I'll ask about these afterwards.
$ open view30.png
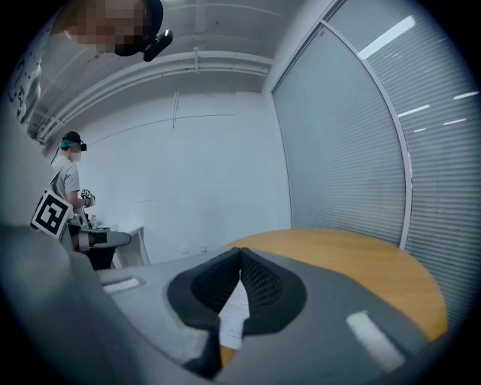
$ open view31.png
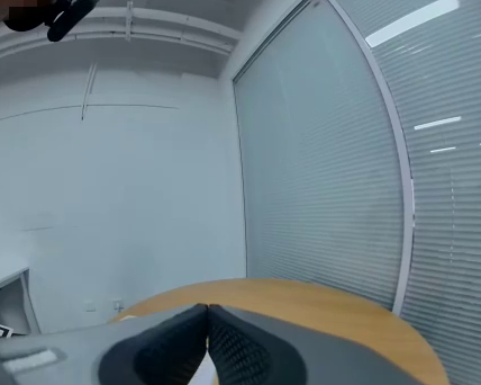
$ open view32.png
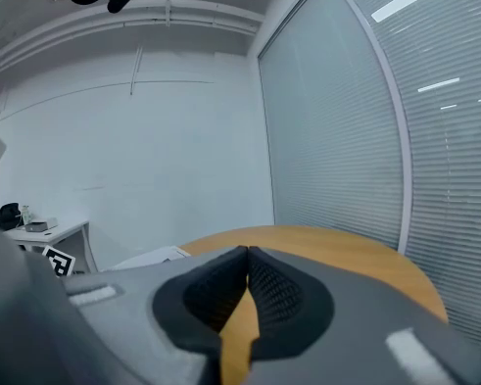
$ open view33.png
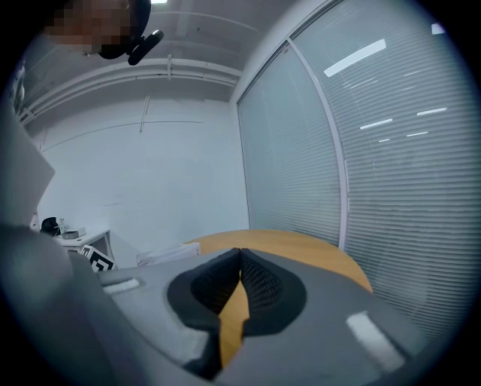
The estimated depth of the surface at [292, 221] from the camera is eighty-six centimetres.
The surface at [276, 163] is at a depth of ninety-seven centimetres.
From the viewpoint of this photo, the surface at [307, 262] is forty centimetres away.
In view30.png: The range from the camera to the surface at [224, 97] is one hundred forty-six centimetres.
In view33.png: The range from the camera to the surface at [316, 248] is fifty centimetres.
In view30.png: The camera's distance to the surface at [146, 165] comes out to one hundred twenty-three centimetres.
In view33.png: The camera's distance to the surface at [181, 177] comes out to one hundred thirty-nine centimetres.
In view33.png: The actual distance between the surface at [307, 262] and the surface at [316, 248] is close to fourteen centimetres.
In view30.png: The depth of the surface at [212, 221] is one hundred thirty-eight centimetres.
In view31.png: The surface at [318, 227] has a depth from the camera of eighty-six centimetres.
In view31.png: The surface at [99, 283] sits ninety-five centimetres from the camera.
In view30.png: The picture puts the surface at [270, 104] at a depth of one hundred thirty-six centimetres.
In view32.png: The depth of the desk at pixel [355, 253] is forty-seven centimetres.
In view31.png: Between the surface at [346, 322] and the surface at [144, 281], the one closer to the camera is the surface at [346, 322].
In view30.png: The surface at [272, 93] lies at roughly one hundred twenty-eight centimetres from the camera.
